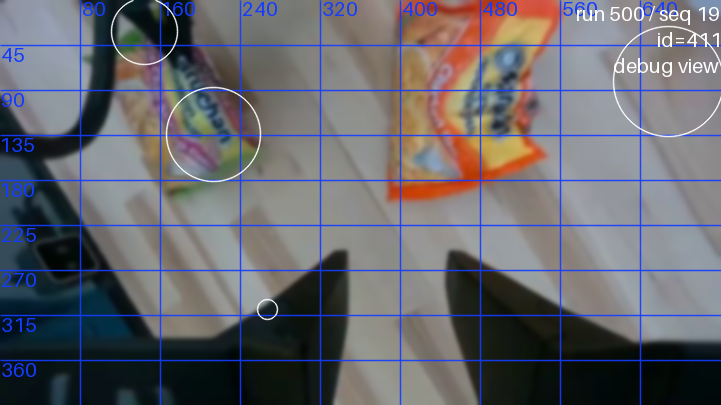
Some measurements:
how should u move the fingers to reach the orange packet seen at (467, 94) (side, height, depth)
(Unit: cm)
5.9 cm right, 4.0 cm up, 15.9 cm forward.
